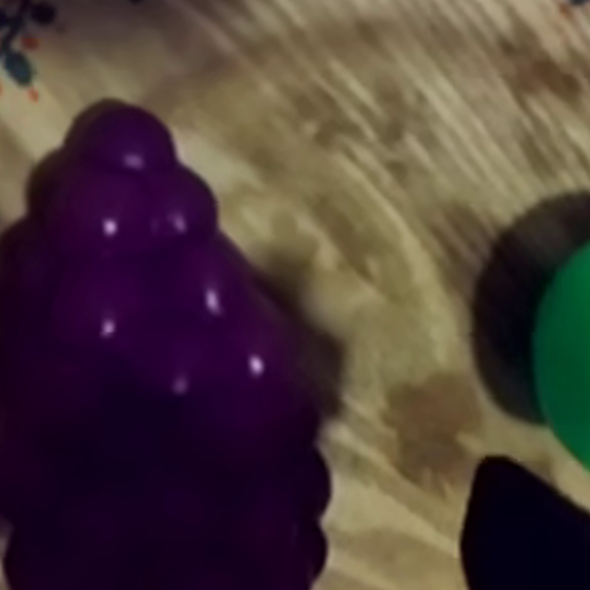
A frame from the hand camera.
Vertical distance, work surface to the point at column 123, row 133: 0.023 m.
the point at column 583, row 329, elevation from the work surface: 0.036 m.
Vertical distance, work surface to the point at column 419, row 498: 0.000 m.
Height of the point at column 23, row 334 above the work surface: 0.032 m.
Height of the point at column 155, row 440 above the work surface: 0.046 m.
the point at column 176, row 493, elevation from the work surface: 0.048 m.
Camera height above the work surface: 0.174 m.
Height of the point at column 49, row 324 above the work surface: 0.036 m.
